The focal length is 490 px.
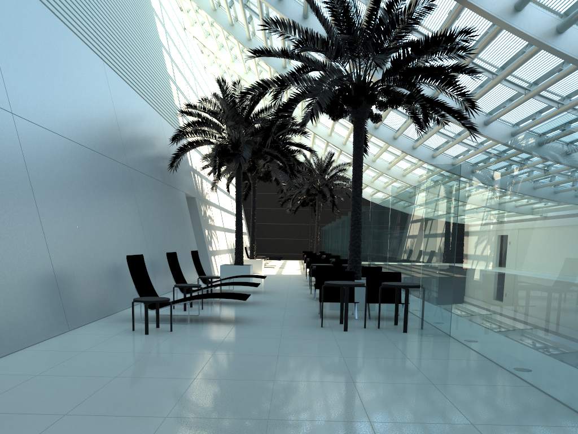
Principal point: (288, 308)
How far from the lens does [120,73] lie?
13.1 metres

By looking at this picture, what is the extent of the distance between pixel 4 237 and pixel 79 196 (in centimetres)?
280

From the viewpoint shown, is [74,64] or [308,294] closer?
[74,64]

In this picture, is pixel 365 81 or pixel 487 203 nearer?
pixel 487 203

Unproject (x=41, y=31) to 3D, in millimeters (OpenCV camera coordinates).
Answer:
(-4388, -4910, 8724)

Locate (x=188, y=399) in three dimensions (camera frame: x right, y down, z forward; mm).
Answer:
(-905, 818, 4421)

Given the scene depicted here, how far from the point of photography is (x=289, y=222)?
40.9 meters

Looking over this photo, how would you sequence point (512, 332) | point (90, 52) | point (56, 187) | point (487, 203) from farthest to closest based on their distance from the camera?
point (90, 52), point (56, 187), point (487, 203), point (512, 332)

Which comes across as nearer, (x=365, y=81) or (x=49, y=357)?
(x=49, y=357)

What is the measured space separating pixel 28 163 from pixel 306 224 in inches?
1350

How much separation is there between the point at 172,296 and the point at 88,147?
13.4ft

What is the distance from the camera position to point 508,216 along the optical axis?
5751mm

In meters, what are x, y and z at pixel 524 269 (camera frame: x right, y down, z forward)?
(2.54, -0.43, 5.31)

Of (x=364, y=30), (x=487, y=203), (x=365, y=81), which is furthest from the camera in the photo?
(x=365, y=81)

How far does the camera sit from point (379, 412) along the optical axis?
4.18m

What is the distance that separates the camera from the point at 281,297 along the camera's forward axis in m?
12.9

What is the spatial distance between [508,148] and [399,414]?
3.62 m

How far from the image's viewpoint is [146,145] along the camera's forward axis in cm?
1426

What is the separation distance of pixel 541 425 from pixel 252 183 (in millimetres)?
19633

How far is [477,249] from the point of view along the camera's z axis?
6711 mm

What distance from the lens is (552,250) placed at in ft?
15.6

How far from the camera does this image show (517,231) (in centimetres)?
551

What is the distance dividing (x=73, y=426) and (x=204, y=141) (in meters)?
13.7
